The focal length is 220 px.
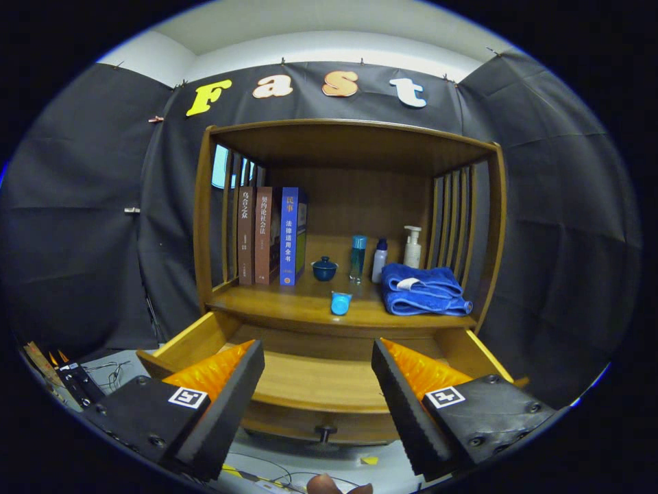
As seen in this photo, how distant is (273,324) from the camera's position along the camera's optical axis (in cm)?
47.6

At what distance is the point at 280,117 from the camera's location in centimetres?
94.0

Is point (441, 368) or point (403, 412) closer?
point (403, 412)

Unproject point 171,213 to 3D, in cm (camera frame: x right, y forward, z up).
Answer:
(-84.8, 99.1, 21.8)

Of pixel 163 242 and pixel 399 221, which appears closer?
pixel 399 221

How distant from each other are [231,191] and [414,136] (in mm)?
414

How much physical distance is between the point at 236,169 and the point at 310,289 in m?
0.381

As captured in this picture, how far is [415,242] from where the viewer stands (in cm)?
57.4

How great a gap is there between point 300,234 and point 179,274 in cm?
92.4

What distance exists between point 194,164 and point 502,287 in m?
1.626

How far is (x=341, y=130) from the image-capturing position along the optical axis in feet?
1.116

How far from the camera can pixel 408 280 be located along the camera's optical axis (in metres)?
0.406

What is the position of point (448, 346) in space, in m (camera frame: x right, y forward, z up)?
(0.250, 0.373, -0.230)

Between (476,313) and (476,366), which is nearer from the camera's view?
(476,366)

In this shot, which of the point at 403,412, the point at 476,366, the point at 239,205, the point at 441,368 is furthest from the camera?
the point at 239,205

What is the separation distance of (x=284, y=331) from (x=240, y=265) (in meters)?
0.206

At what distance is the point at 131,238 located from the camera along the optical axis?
0.884 m

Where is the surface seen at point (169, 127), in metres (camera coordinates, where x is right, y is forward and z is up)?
(-0.970, 0.925, 0.873)

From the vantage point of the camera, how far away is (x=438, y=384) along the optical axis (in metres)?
0.075

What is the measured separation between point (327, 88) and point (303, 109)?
21.4 centimetres

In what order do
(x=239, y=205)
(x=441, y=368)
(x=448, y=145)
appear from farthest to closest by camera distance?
(x=239, y=205) > (x=448, y=145) > (x=441, y=368)

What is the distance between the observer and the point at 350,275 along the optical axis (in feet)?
1.991

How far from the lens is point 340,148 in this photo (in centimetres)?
44.6
